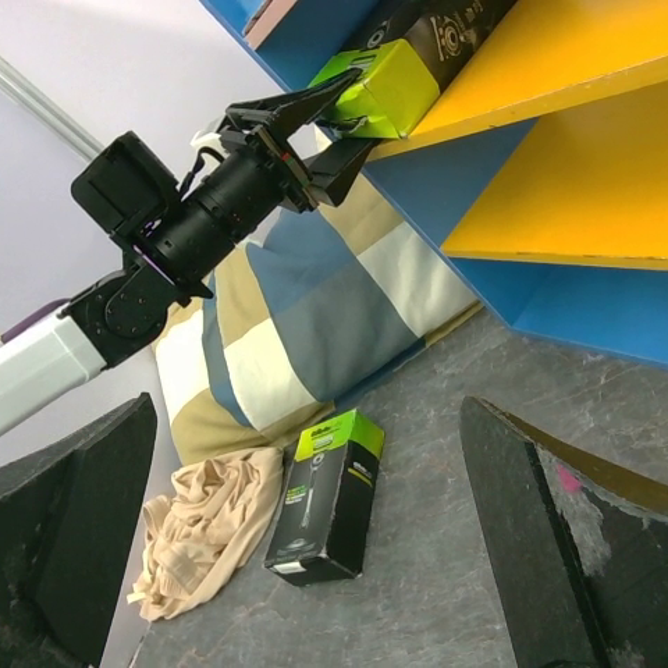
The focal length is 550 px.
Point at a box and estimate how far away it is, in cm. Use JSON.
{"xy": [317, 546], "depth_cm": 54.3}
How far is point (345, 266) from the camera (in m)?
0.68
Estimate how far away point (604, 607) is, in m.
0.08
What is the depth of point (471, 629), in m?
0.43
